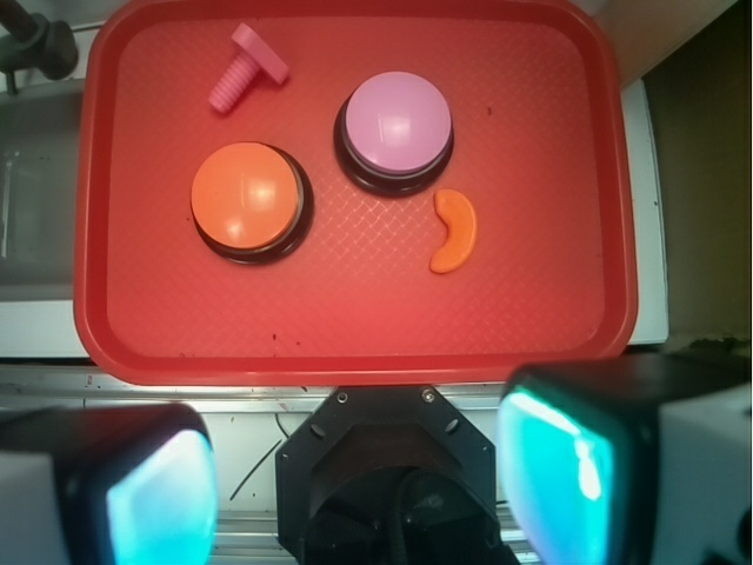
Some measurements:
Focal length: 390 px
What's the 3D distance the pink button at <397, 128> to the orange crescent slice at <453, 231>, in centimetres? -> It's about 8.1 centimetres.
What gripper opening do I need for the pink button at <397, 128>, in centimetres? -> I'd estimate 7.2 centimetres.
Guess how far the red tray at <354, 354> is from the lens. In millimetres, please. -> About 284 millimetres from the camera.
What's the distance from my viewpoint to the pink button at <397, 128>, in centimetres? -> I'd say 25.4 centimetres.
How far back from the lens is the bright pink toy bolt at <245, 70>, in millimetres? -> 273 millimetres or so.
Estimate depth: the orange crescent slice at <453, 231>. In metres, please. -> Roughly 0.280 metres.
